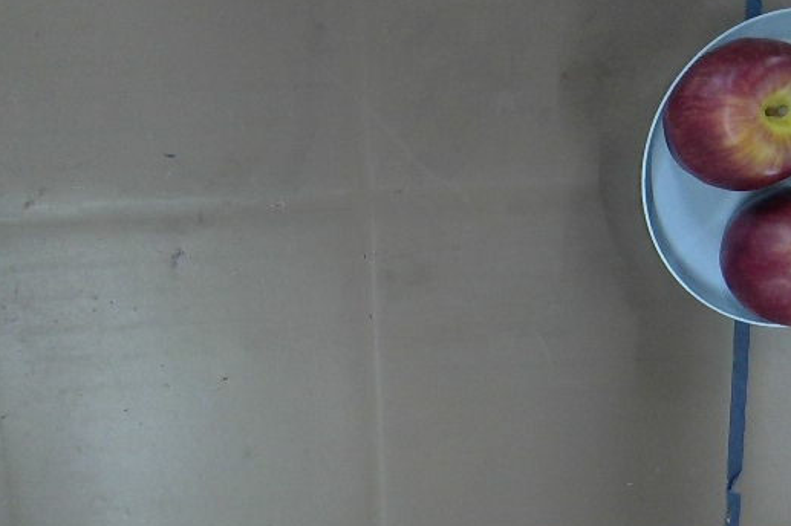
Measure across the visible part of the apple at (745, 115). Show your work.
Physical size ~ 7.7 cm
Opposite edges: (745, 38), (745, 190)
Size in the image = 190 - 38 = 152 px
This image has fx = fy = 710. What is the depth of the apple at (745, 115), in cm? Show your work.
Distance from the camera = focal length * physical size / size in the image = 710 * 7.7 / 152 = 36.0 cm
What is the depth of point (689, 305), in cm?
44.8
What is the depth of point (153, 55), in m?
0.417
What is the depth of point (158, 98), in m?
0.422
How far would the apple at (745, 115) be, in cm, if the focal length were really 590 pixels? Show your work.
Distance from the camera = focal length * physical size / size in the image = 590 * 7.7 / 152 = 29.9 cm
